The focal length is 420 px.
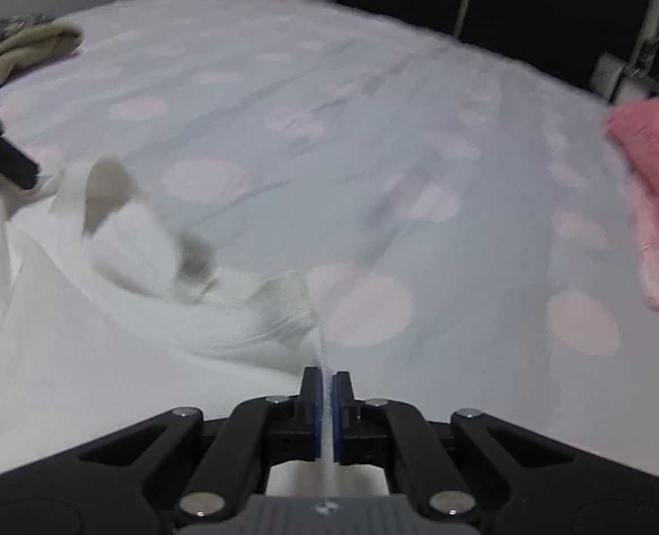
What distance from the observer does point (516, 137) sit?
0.57 metres

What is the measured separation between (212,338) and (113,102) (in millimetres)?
409

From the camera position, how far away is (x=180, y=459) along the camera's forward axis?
0.08m

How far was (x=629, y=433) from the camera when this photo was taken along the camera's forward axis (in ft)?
0.71

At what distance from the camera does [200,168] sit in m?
0.36

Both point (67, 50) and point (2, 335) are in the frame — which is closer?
point (2, 335)

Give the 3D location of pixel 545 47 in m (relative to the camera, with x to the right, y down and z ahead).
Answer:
(1.100, -1.129, 1.775)

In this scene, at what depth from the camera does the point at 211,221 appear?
1.004ft

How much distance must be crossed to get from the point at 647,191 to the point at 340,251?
1.846ft

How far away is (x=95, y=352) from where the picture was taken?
0.18 m

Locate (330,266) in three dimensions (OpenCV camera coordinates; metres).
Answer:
(0.001, -0.001, 0.290)

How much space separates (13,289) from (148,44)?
655 mm

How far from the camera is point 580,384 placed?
245mm

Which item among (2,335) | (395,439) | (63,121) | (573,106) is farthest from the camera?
(573,106)

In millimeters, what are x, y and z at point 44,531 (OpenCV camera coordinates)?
(-41, 38, 42)

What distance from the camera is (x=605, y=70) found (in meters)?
1.33

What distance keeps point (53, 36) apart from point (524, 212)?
2.528ft

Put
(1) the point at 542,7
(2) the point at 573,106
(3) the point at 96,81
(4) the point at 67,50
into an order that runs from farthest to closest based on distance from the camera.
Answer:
(1) the point at 542,7
(2) the point at 573,106
(4) the point at 67,50
(3) the point at 96,81

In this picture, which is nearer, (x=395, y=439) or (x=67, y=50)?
(x=395, y=439)

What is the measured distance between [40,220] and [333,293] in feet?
0.65

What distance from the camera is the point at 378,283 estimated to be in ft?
0.94

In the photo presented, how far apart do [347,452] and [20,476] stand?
0.236ft

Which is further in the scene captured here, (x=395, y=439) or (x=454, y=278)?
(x=454, y=278)
